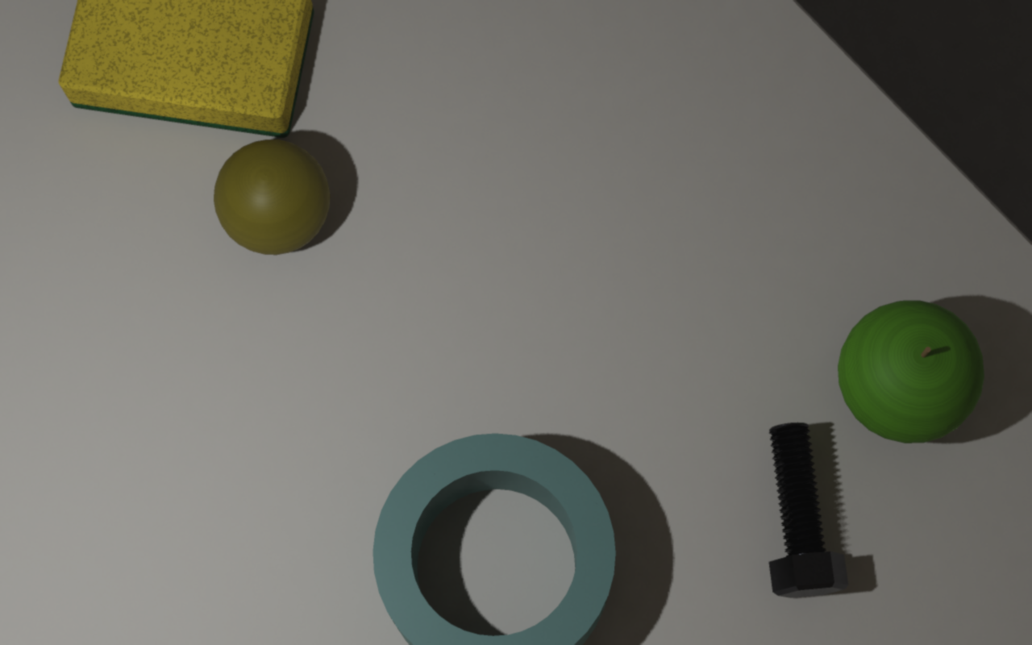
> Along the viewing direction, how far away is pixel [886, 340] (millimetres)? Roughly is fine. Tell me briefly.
885 millimetres, roughly.
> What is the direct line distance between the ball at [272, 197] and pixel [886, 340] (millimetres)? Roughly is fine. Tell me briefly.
Best guess: 297 millimetres.
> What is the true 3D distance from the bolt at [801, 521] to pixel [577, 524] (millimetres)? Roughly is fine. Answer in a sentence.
It comes to 110 millimetres.
